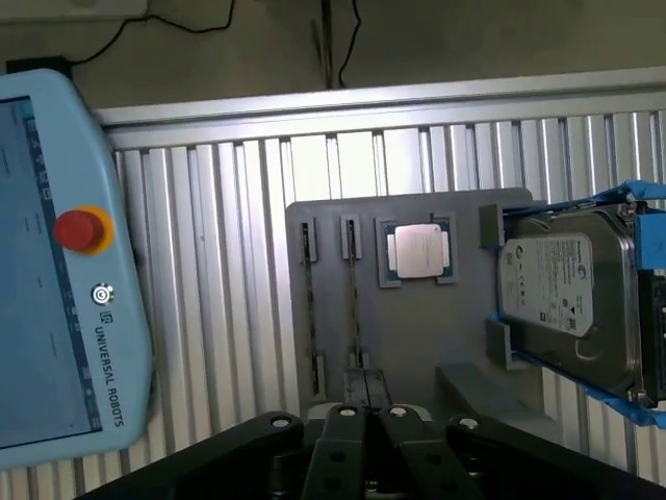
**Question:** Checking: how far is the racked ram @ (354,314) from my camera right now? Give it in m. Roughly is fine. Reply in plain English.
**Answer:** The z-distance from the camera to the racked ram @ (354,314) is 0.34 m.

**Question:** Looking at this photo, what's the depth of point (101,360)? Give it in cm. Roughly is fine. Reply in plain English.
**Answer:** From the lens, point (101,360) is about 31 cm away.

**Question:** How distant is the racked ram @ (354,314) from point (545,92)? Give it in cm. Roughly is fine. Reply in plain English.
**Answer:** Point (545,92) and the racked ram @ (354,314) sit about 25 cm from each other.

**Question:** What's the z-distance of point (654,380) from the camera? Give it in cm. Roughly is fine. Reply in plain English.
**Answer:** Along the camera's viewing axis, point (654,380) is 19 cm out.

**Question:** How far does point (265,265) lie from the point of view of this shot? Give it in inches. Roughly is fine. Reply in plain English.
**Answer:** Looking through the camera, point (265,265) is about 14 in away.

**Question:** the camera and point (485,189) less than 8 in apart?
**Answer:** Nope.

